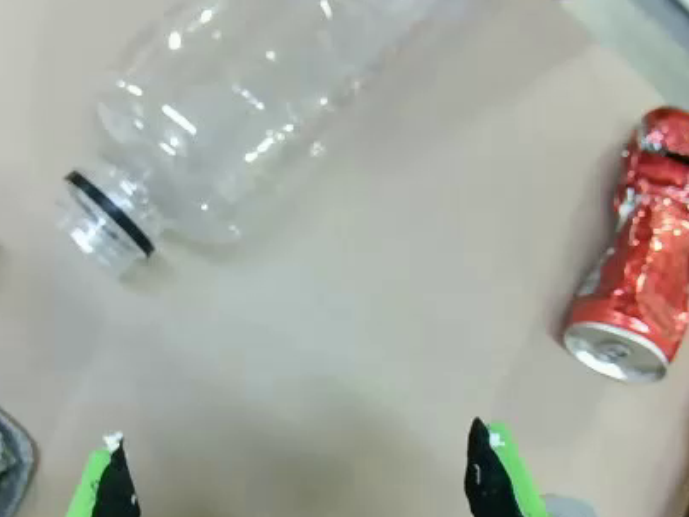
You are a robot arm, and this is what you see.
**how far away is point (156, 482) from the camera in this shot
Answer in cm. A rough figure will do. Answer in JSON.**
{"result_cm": 22}

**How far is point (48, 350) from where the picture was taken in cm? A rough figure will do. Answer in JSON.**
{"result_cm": 23}

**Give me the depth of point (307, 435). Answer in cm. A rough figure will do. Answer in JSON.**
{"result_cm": 24}

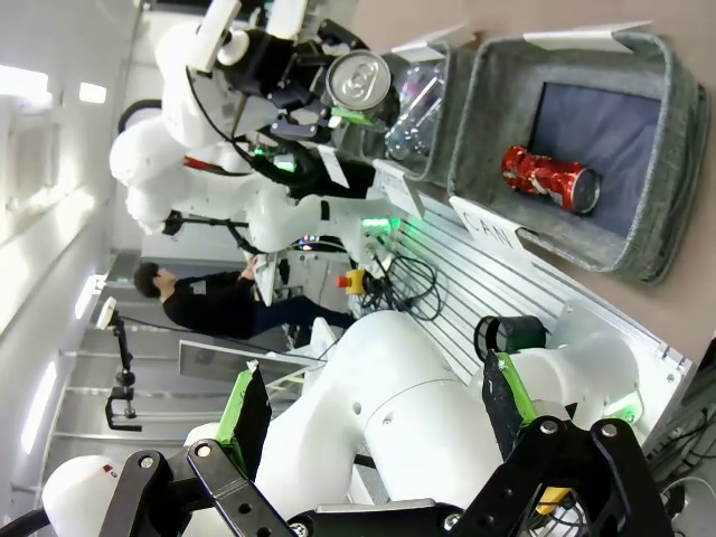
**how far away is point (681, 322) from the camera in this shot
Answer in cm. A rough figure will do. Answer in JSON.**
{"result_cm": 31}

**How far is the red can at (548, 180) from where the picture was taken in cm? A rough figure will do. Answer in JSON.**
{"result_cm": 40}

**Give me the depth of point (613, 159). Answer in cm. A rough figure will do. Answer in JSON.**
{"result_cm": 37}

